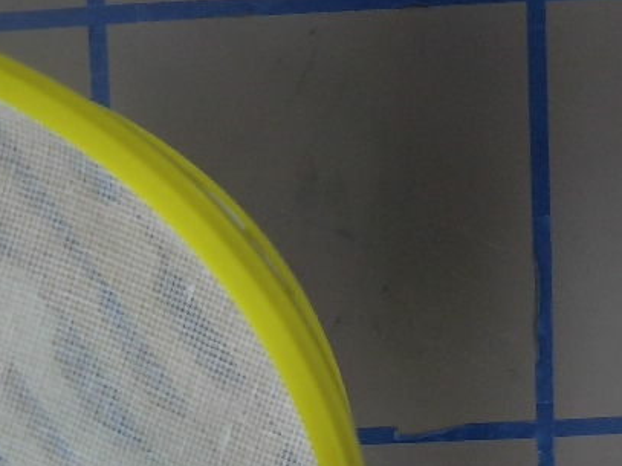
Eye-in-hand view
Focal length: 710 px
Point 443,257 is at a depth of 38.9 cm.
Point 538,356 is at a depth of 39.0 cm.
Point 537,306 is at a depth of 39.0 cm.
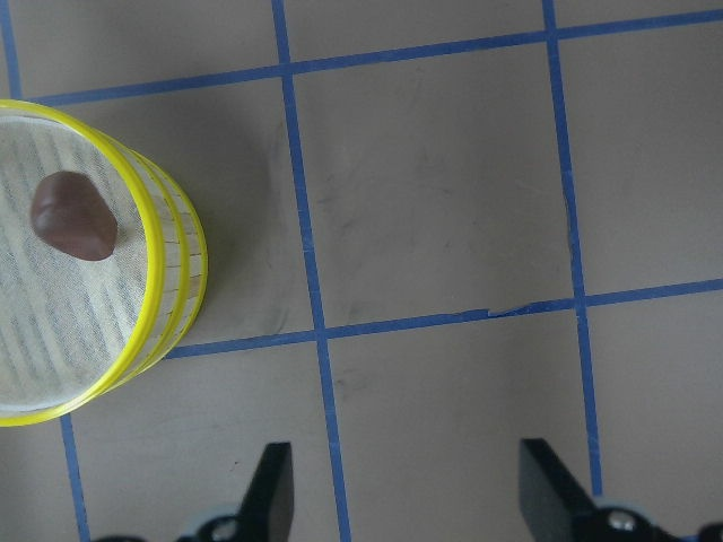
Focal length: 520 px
Point 240,448 is at a depth of 48.1 cm.
Point 219,483 is at a depth of 48.3 cm.
Point 374,156 is at a depth of 46.4 cm.
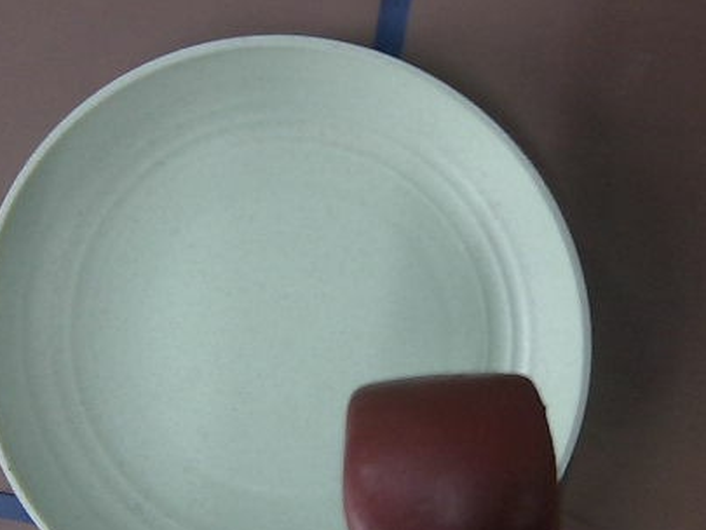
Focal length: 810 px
Point 612,128 is at a depth of 26.4 cm.
Point 326,224 is at a depth of 27.2 cm.
Point 386,424 is at a depth of 13.6 cm.
